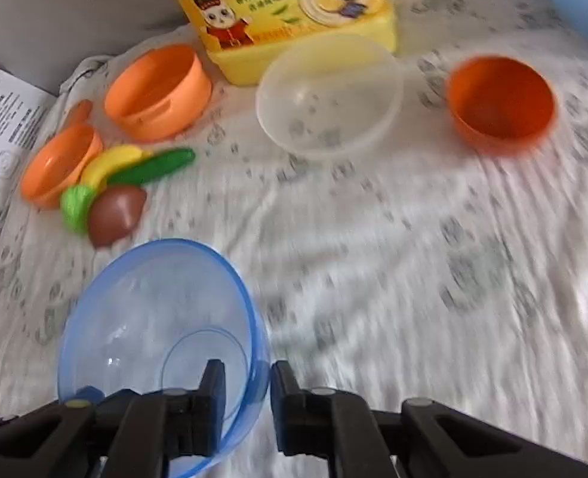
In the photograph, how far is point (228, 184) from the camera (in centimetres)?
29.9

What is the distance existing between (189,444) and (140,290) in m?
0.101

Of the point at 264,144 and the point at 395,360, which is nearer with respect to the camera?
the point at 395,360

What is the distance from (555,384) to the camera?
0.573 ft

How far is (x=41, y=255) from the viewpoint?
1.104 ft

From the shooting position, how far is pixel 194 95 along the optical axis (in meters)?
0.333

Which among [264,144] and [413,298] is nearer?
[413,298]

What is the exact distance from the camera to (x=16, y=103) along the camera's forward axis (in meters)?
0.516

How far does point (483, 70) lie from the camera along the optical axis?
0.237 meters

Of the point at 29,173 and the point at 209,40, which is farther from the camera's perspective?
the point at 29,173

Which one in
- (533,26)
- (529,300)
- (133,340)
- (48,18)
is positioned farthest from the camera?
(48,18)

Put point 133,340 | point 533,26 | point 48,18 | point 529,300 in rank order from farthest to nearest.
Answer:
point 48,18, point 533,26, point 529,300, point 133,340

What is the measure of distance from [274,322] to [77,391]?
0.112m

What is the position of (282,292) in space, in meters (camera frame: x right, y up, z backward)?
(-0.006, -0.029, -0.244)

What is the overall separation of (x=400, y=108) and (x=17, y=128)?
0.497 meters

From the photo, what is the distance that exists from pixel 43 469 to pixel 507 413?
0.189 meters

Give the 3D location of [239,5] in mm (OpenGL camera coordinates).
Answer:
(-34, 162, -277)

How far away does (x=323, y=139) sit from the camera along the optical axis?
11.33 inches

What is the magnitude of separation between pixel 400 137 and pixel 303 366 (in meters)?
0.151

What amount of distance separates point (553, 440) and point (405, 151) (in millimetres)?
182

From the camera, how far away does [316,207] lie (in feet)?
0.870

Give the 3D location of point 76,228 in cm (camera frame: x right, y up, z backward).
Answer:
(-16.8, 1.0, -31.5)

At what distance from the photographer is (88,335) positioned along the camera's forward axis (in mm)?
172
